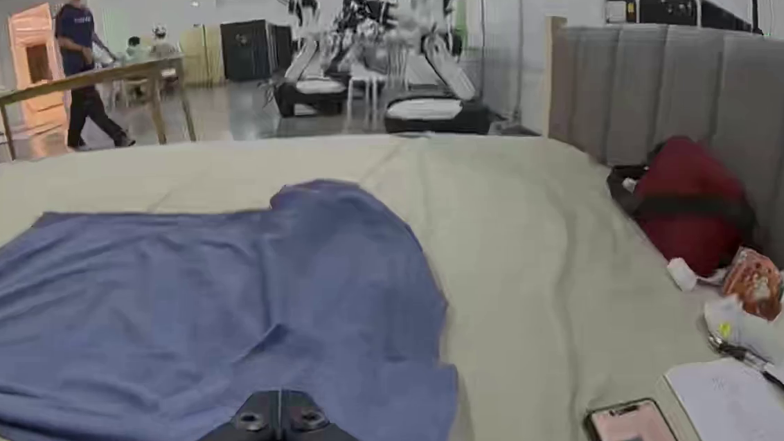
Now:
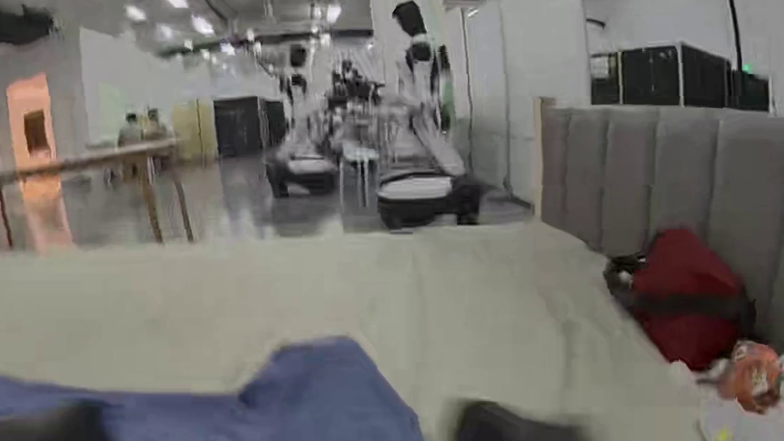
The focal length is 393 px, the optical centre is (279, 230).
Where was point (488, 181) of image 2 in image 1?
[498, 111]
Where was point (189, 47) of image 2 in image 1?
out of view
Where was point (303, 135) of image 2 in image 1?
[312, 57]
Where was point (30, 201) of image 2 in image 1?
[34, 129]
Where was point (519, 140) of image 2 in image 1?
[531, 74]
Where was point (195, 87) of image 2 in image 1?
[201, 12]
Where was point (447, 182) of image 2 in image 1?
[456, 105]
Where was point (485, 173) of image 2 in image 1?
[495, 103]
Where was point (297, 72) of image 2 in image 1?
out of view
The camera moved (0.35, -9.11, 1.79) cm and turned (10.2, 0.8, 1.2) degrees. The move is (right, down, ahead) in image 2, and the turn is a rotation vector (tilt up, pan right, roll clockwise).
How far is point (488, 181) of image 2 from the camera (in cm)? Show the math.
In image 1: (498, 111)
Lens distortion: too large to triangulate
Depth ≈ 337.1 cm
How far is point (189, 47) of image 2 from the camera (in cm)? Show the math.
In image 1: out of view, so can't triangulate
Depth ≈ 786.0 cm
